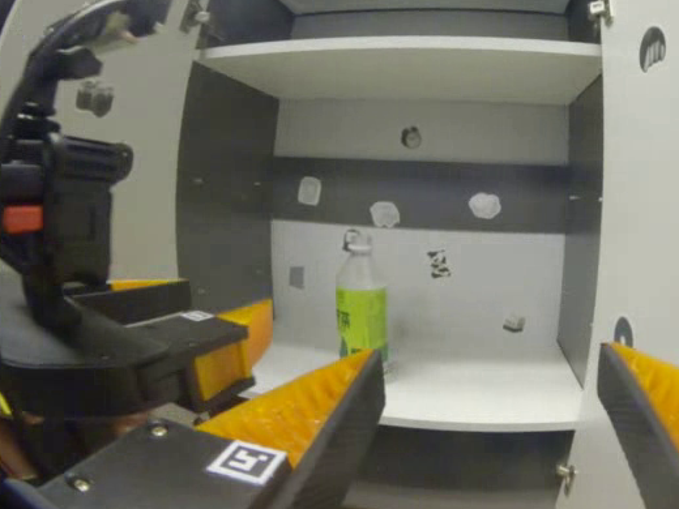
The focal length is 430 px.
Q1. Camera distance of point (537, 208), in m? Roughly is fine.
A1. 0.60

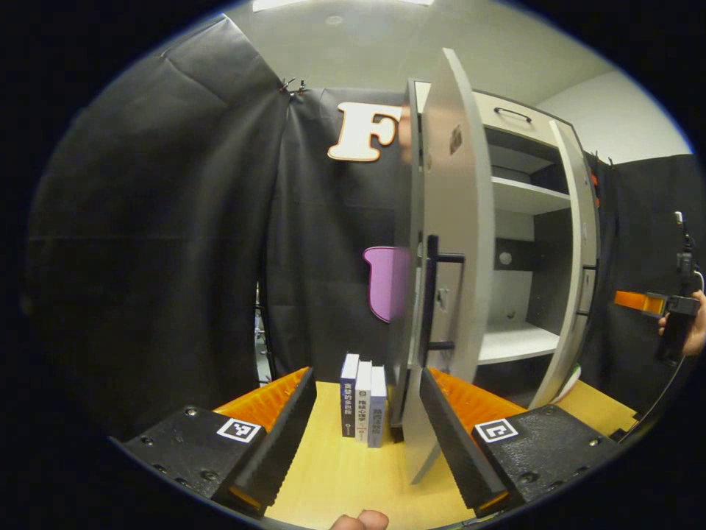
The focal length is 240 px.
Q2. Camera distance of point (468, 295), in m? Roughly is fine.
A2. 0.18

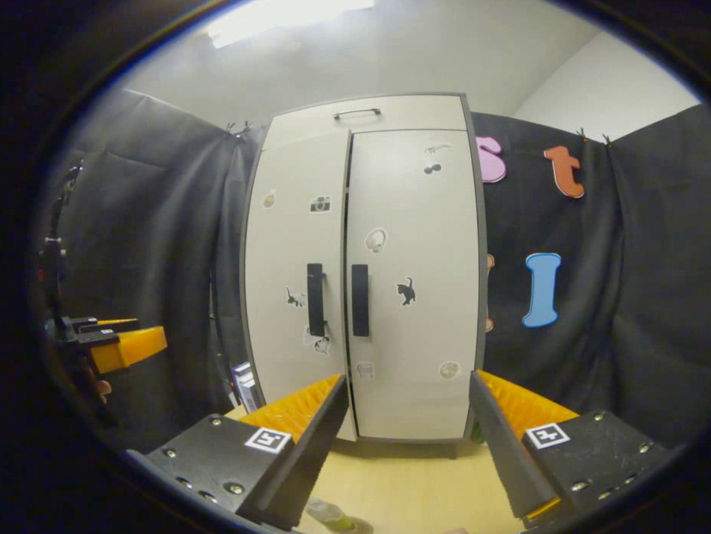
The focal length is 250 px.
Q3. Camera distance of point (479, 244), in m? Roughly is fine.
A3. 0.41

